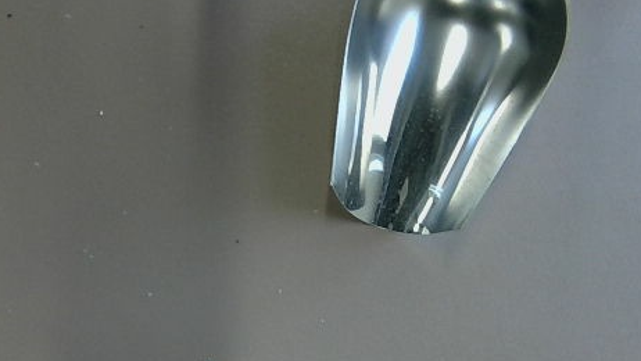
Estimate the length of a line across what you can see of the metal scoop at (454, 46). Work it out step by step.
Physical size ~ 9.5 cm
Opposite edges: (350, 24), (555, 68)
Apparent size = sqrt((555 - 350)**2 + (68 - 24)**2) = 210 px
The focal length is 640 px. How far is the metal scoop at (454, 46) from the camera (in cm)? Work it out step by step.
Depth = focal length * physical size / apparent size = 640 * 9.5 / 210 = 29.0 cm
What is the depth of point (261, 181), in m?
0.330
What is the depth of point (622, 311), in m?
0.325
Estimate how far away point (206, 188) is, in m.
0.331
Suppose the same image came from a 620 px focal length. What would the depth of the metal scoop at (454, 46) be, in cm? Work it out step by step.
Depth = focal length * physical size / apparent size = 620 * 9.5 / 210 = 28.0 cm
